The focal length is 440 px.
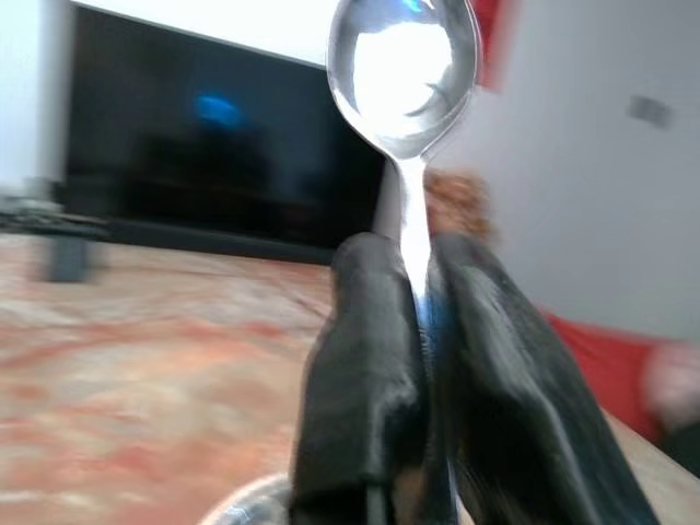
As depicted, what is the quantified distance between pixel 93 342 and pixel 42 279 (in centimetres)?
22.5

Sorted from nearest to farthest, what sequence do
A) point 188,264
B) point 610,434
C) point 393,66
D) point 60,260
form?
point 610,434
point 393,66
point 60,260
point 188,264

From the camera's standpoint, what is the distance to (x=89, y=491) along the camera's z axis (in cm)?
28.2

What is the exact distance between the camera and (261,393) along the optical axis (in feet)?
1.38

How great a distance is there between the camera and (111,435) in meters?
0.33

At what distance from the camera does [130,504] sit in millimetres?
277

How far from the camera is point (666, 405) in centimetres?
82.8

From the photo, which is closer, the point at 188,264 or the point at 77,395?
the point at 77,395

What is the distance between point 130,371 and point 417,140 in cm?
40.9

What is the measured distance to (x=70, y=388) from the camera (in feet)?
1.25

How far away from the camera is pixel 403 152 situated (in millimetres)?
106

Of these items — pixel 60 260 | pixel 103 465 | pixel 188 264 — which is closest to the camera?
pixel 103 465

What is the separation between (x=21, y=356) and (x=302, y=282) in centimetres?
46.1

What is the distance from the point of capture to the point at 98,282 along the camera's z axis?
642 millimetres

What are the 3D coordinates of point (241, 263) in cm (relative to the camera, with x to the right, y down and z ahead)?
(-21.2, 0.6, 88.0)

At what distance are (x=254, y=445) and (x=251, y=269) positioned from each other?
529 millimetres

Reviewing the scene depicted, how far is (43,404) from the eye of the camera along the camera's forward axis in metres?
0.36

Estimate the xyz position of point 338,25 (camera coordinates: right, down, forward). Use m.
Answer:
(-0.002, -0.063, 0.116)

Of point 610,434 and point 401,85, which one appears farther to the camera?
point 401,85

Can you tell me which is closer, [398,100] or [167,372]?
[398,100]

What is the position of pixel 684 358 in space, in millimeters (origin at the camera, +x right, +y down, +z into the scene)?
(678, 196, 864)

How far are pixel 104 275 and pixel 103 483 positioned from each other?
46.4 cm

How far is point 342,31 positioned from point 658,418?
99.6cm
